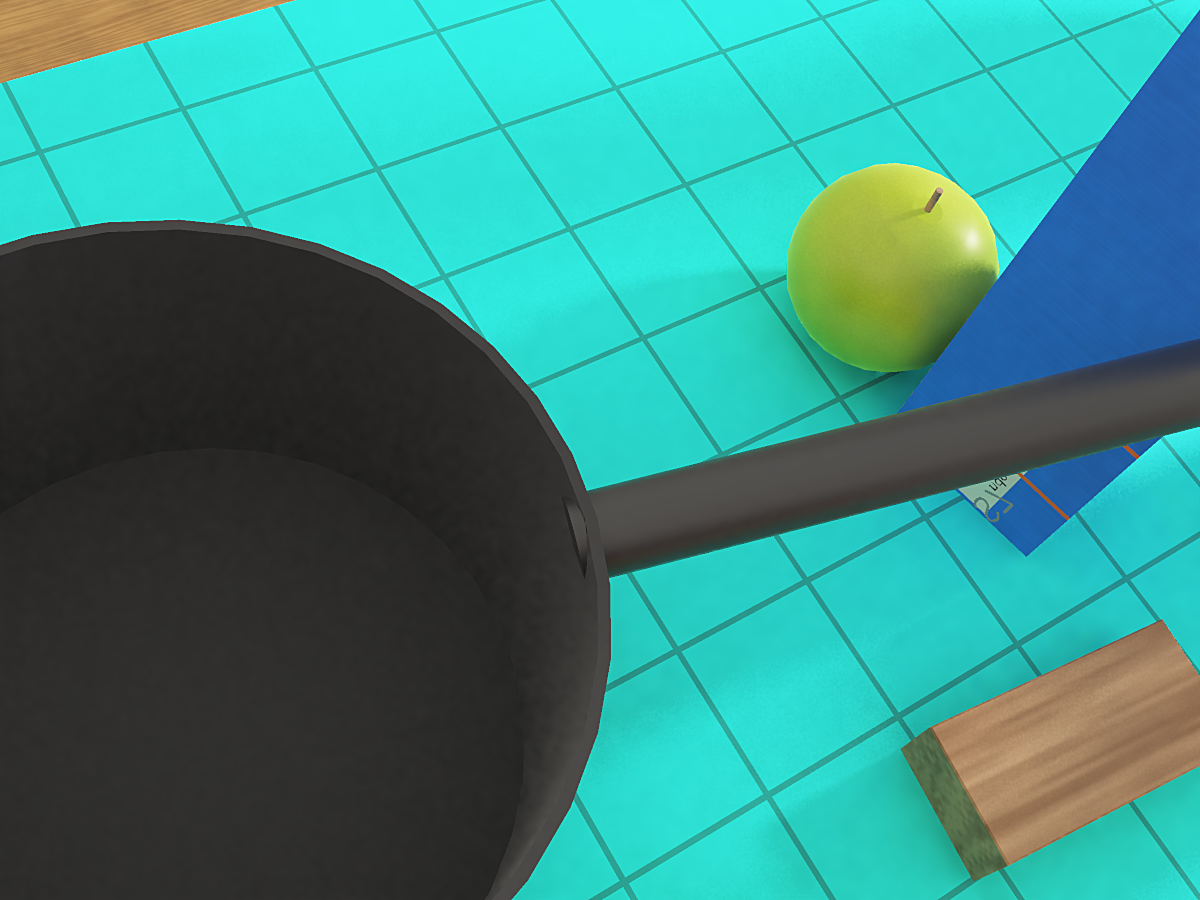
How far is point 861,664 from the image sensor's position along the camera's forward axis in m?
0.44

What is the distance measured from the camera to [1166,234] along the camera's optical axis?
0.35 m

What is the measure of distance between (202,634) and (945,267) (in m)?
0.26

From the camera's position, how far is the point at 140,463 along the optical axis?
0.42 m

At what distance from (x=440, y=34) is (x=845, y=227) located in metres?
0.19

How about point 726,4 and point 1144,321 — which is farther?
point 726,4

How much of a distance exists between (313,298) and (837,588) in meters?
0.20

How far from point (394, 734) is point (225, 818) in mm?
52

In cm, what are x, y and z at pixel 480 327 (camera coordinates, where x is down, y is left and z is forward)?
(-4.3, 4.2, 47.4)

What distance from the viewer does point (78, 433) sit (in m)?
0.40

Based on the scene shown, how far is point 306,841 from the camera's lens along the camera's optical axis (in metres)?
0.38

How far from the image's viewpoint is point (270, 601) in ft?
1.35

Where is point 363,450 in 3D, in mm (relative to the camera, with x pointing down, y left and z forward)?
(0, 73, 416)

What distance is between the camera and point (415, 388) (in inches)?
14.61

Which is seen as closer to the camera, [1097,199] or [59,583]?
[1097,199]

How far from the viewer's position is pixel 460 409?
1.189 ft

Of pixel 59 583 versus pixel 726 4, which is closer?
pixel 59 583
